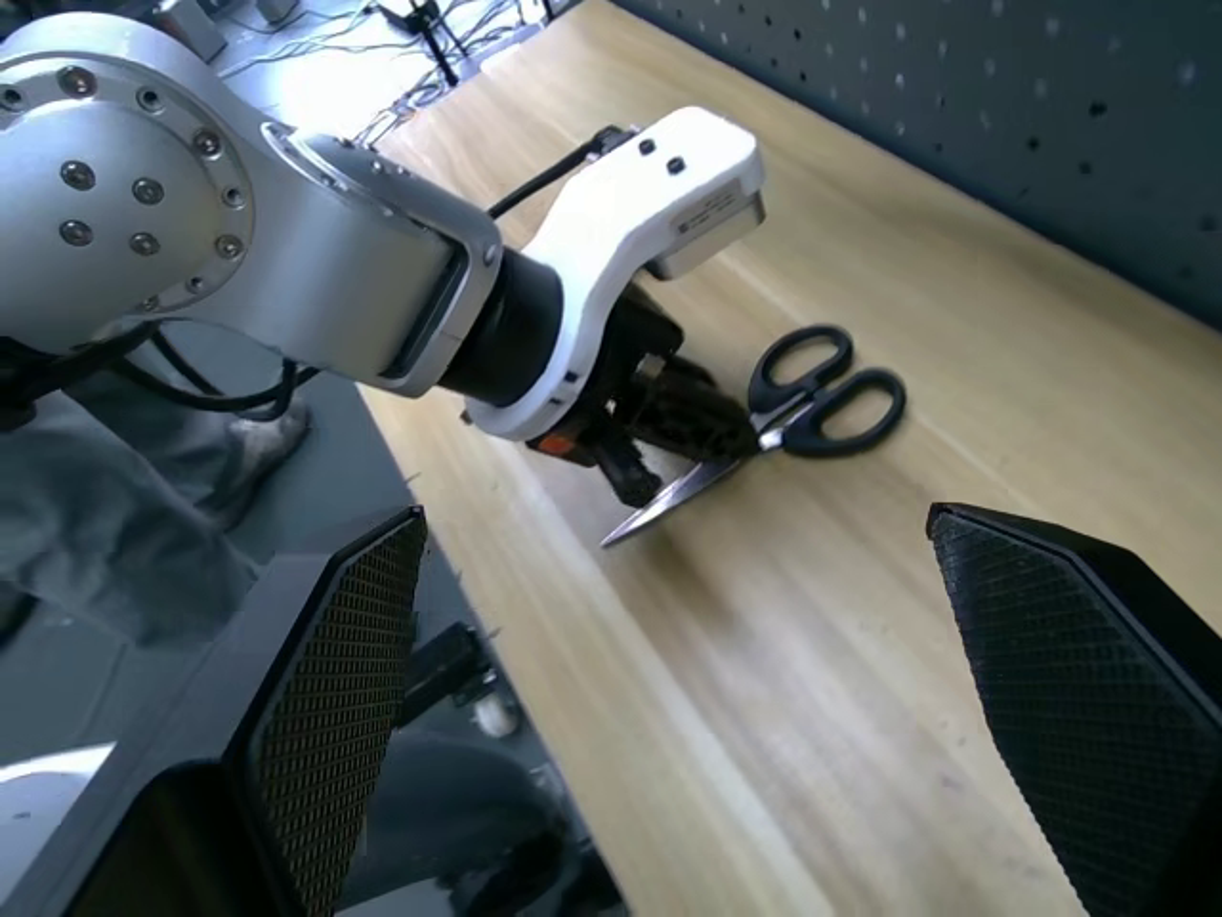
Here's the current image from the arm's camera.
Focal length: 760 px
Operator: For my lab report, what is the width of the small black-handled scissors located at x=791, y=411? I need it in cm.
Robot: That'd be about 6.1 centimeters.
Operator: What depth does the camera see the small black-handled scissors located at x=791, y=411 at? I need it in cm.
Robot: Around 30.9 centimeters.
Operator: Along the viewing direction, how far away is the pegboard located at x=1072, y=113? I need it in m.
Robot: Depth: 0.268 meters.
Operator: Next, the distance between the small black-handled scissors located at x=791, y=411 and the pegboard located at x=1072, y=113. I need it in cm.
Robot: About 14.5 centimeters, straight-line.
